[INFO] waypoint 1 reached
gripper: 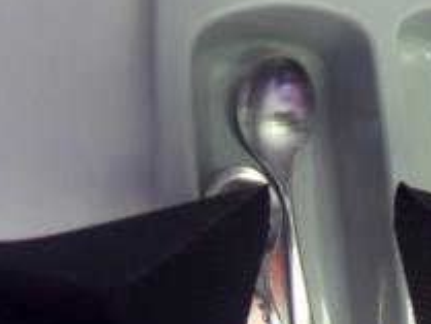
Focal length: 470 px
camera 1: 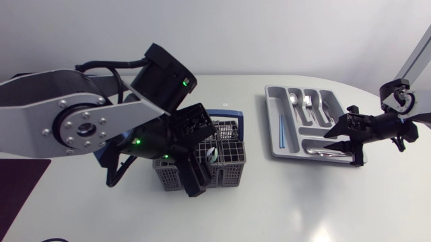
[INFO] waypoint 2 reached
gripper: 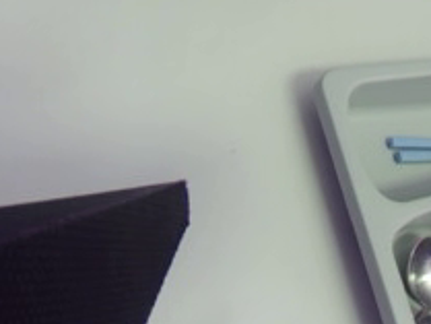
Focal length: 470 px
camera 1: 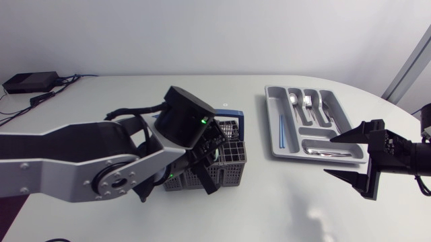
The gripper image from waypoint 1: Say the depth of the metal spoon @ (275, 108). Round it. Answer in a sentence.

Seen from the camera, the metal spoon @ (275, 108) lies at a depth of 16 cm.

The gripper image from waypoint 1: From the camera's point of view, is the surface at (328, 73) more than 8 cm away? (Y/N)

Y

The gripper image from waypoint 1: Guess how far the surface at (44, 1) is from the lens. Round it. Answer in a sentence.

The surface at (44, 1) appears at a camera distance of 16 cm.

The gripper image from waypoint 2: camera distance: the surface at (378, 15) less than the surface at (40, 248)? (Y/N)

N

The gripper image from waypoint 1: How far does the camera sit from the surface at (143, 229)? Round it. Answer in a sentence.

The estimated depth of the surface at (143, 229) from the camera is 9 cm.

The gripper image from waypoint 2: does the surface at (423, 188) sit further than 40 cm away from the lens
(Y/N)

N

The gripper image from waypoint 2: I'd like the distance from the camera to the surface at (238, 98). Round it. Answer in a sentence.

The distance from the camera to the surface at (238, 98) is 27 cm.

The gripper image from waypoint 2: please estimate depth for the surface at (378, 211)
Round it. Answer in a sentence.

The camera is separated from the surface at (378, 211) by 22 cm.

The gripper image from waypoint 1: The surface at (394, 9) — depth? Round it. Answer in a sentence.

The range from the camera to the surface at (394, 9) is 14 cm.

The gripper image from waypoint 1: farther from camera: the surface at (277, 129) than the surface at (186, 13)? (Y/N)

Y

